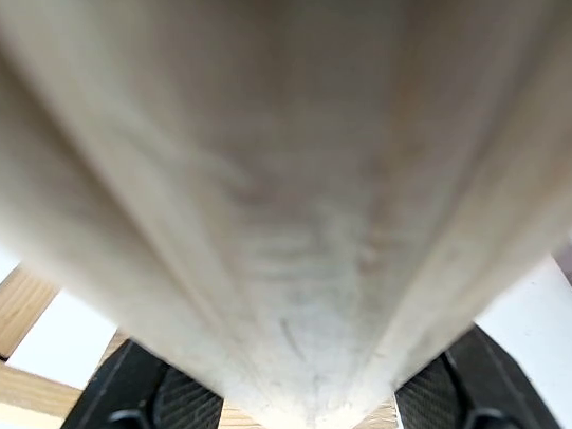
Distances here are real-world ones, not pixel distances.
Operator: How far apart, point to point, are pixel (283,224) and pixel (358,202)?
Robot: 1.1 cm
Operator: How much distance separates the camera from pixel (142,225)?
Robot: 4.7 cm
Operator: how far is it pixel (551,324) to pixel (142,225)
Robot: 30.7 cm
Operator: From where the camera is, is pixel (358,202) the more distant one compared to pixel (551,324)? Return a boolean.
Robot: false
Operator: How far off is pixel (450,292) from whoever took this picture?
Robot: 5.3 cm
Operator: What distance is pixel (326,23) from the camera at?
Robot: 3.4 cm
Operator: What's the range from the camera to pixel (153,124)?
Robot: 4.0 cm
